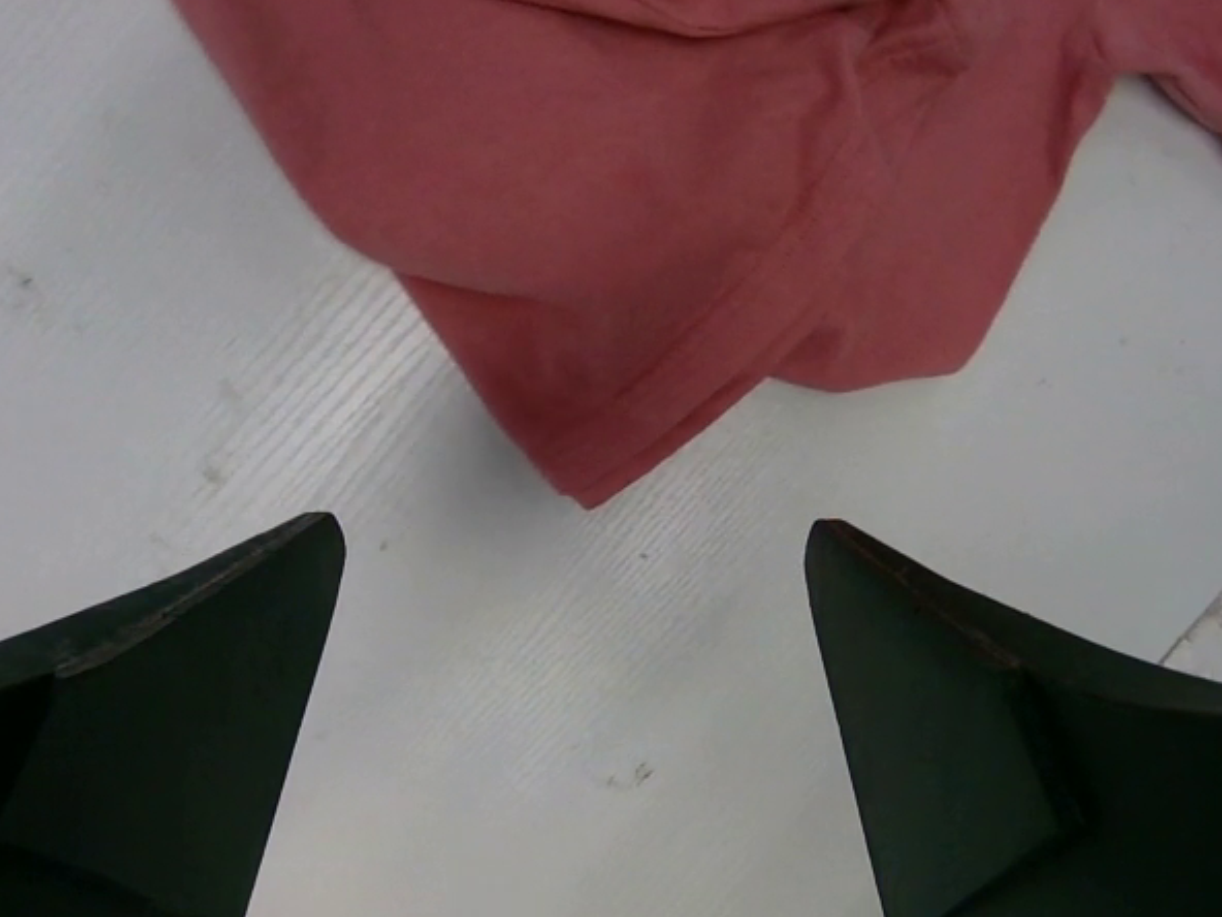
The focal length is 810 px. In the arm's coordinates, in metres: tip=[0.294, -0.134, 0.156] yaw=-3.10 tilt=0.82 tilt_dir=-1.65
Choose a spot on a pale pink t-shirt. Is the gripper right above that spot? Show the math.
Pale pink t-shirt: pixel (659, 170)
Spot straight below the gripper: (542, 466)
Error right in the image ≈ 0.034 m
Error up in the image ≈ 0.093 m
Image right, in the arm's axes = (cos(yaw), sin(yaw)) = (cos(-3.10), sin(-3.10)) = (-0.999, -0.042)
Image up, in the arm's axes = (-sin(yaw), cos(yaw)) = (0.042, -0.999)
Move = error right · image right + error up · image up = 0.034 · (-0.999, -0.042) + 0.093 · (0.042, -0.999) = (-0.030, -0.094) m
Goal = tip + move = (0.294, -0.134) + (-0.030, -0.094) = (0.264, -0.228) m
Distance to move = √((-0.030)² + (-0.094)²) = 0.099 m
Lined up (within 0.02 m)? 0.099 ≥ 0.02, so no
